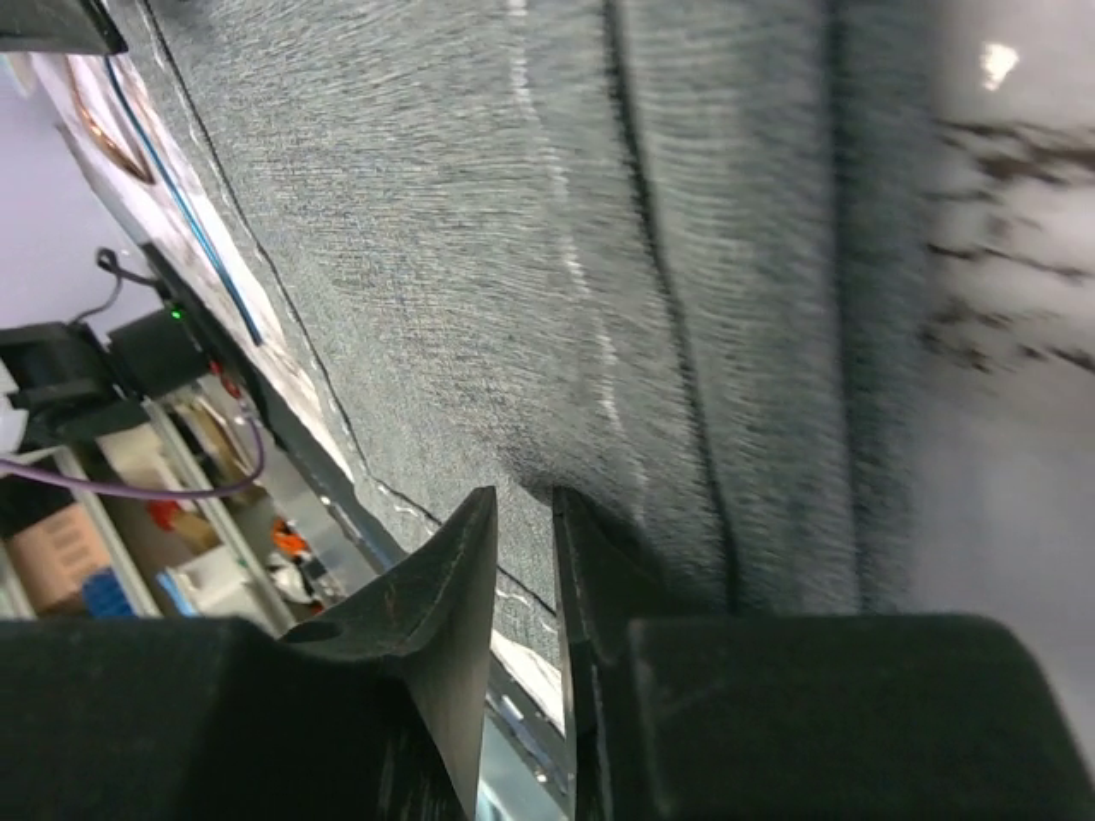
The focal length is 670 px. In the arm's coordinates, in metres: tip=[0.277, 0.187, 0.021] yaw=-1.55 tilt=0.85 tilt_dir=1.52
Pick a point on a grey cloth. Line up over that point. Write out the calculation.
Grey cloth: pixel (591, 247)
Going straight down, the gripper lands at: (546, 487)
Gap right in the image ≈ 0.012 m
Gap up in the image ≈ 0.070 m
Image right, in the arm's axes = (cos(yaw), sin(yaw)) = (cos(-1.55), sin(-1.55)) = (0.021, -1.000)
Image up, in the arm's axes = (-sin(yaw), cos(yaw)) = (1.000, 0.021)
Move = gap right × image right + gap up × image up = 0.012 × (0.021, -1.000) + 0.070 × (1.000, 0.021) = (0.070, -0.011) m
Goal = tip + move = (0.277, 0.187) + (0.070, -0.011) = (0.347, 0.176) m
Distance to move = √(0.070² + (-0.011)²) = 0.071 m
Lined up already (within 0.02 m)? 0.071 ≥ 0.02, so no
